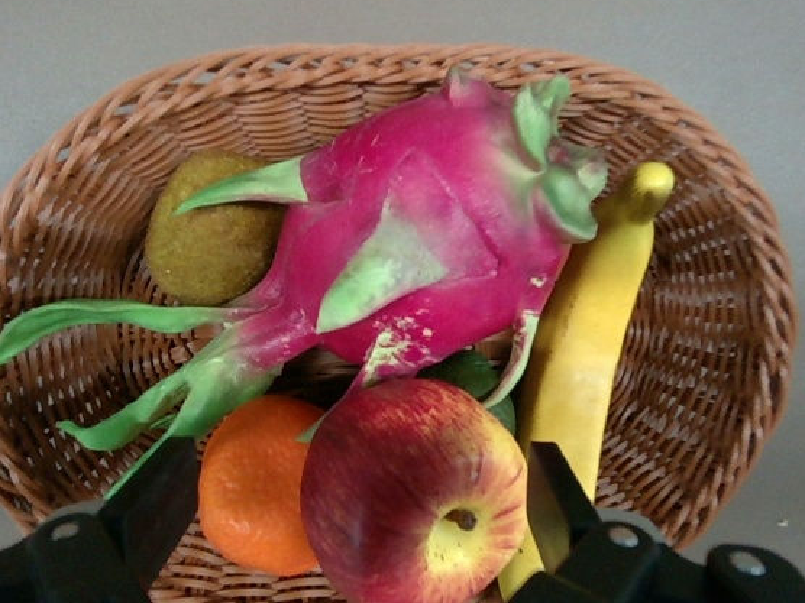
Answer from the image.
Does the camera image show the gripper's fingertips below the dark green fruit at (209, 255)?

Yes

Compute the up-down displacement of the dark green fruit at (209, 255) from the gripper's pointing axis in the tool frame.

Up 6.0 cm

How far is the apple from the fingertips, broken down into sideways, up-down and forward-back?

Right 1.5 cm / down 0.0 cm / back 0.6 cm

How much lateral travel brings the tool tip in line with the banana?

Right 8.3 cm

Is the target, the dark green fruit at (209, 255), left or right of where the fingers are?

Left

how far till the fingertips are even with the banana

Approximately 8.0 cm

